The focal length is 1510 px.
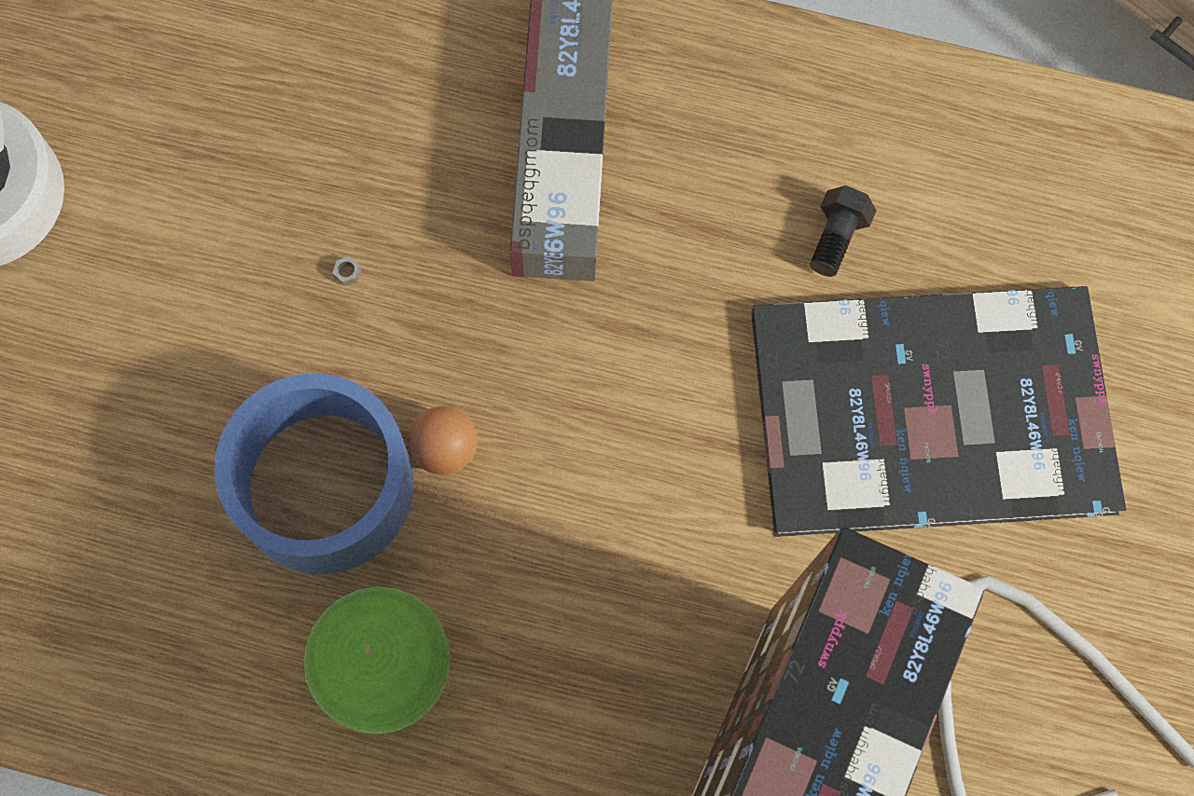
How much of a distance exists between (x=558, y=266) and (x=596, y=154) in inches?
2.46

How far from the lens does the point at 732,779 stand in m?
0.557

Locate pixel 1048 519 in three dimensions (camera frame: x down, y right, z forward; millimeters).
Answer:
(63, 233, 781)

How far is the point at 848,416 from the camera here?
30.82 inches

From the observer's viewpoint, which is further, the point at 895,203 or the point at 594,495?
the point at 895,203

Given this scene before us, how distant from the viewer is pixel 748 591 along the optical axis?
76.7 centimetres

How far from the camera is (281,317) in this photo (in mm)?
804

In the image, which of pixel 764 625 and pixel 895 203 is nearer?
pixel 764 625

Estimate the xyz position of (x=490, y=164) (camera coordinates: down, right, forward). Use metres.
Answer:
(-0.129, -0.059, 0.832)

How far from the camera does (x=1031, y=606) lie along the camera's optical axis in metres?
0.762

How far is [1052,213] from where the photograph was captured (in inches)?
32.72

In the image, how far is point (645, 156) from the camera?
83.6 cm

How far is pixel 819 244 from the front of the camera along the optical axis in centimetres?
80.8

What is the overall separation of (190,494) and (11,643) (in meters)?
0.113

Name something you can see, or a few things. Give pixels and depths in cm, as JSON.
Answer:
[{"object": "book", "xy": [935, 411], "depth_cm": 78.5}, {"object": "nut", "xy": [343, 264], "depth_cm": 80.9}]

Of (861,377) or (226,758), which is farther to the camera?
(861,377)

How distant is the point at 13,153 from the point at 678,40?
14.39 inches
